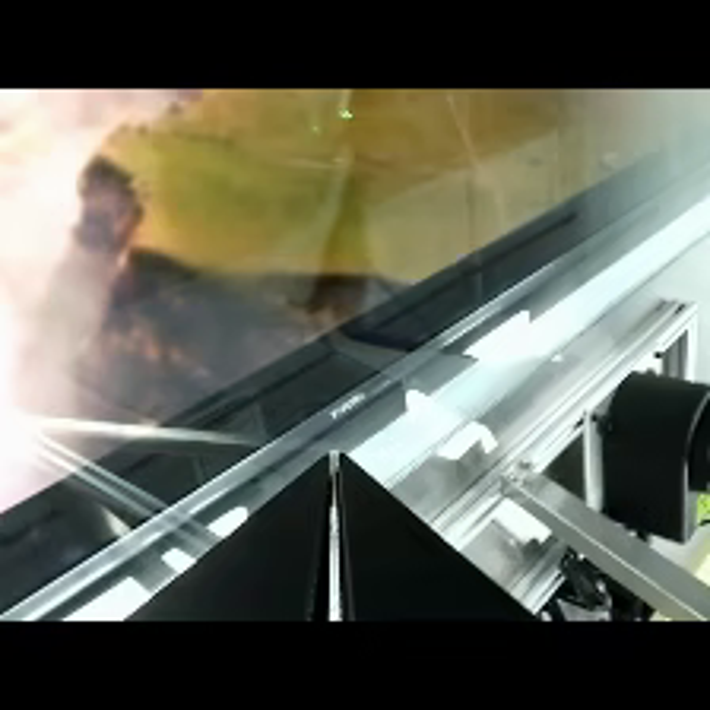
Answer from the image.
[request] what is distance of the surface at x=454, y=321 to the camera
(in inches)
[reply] 20.8 inches
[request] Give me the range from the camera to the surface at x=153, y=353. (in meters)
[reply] 0.359 meters
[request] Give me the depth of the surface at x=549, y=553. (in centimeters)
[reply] 66.0 centimeters
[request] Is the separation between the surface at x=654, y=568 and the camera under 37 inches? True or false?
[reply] true
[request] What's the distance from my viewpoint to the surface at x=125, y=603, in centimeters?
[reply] 36.9 centimeters
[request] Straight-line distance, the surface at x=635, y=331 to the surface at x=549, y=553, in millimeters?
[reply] 233 millimeters
